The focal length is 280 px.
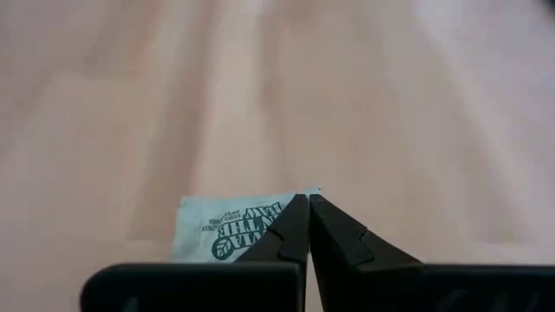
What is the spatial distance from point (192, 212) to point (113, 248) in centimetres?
4.0

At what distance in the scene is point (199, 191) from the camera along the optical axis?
0.157 meters

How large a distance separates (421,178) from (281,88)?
0.404ft

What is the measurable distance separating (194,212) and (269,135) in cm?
7.0

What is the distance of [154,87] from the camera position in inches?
7.23

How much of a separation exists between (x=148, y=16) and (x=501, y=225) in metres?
0.309

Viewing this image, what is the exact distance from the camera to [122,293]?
0.117 feet

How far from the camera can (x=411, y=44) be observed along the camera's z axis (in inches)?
11.64

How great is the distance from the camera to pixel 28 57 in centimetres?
17.1

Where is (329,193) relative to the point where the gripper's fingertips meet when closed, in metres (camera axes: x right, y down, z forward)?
(0.022, 0.005, 0.069)

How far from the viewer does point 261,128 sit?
190mm

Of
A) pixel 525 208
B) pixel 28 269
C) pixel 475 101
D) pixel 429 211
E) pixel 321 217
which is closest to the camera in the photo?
pixel 321 217

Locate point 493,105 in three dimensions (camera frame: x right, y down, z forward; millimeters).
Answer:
(216, -52, 279)

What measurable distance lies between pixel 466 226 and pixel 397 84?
0.131 m

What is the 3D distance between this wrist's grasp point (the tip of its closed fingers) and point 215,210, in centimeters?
6.4

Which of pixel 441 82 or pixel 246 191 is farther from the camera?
pixel 441 82

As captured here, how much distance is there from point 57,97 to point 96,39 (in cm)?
5.5

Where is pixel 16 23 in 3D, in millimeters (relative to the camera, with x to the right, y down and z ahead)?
(-171, -86, 181)

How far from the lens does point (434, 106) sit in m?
0.253

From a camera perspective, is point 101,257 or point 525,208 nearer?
point 101,257

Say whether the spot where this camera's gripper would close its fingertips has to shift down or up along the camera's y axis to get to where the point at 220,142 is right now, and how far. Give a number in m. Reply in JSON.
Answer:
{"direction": "up", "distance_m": 0.027}

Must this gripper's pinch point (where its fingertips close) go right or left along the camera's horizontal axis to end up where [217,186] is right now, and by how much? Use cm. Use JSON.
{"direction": "left", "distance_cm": 4.6}

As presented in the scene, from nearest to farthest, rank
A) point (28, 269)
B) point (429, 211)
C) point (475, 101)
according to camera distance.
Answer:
point (28, 269), point (429, 211), point (475, 101)

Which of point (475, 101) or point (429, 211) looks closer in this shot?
point (429, 211)

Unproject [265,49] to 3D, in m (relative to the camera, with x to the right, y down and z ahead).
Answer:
(-0.011, -0.088, 0.231)

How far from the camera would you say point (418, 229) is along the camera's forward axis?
18.2 cm

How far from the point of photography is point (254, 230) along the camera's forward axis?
0.152 meters
